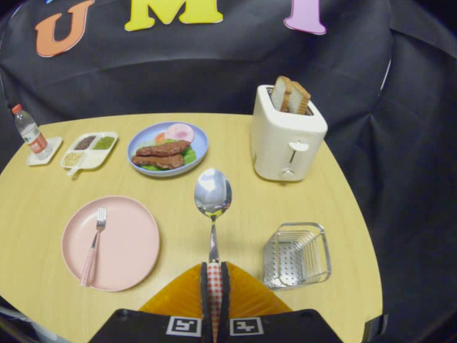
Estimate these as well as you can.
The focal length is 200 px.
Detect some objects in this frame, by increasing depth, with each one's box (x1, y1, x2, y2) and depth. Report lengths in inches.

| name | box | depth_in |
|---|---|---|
| pink plate | [62, 196, 159, 291] | 11.7 |
| metal wire basket | [263, 223, 331, 290] | 11.7 |
| white toaster | [251, 85, 327, 181] | 13.8 |
| bread slice | [271, 76, 311, 114] | 13.8 |
| grilled meat | [131, 154, 184, 170] | 16.1 |
| grilled meat | [136, 140, 190, 157] | 17.0 |
| white divided tray | [60, 132, 119, 170] | 17.3 |
| blue plate | [127, 121, 209, 178] | 19.4 |

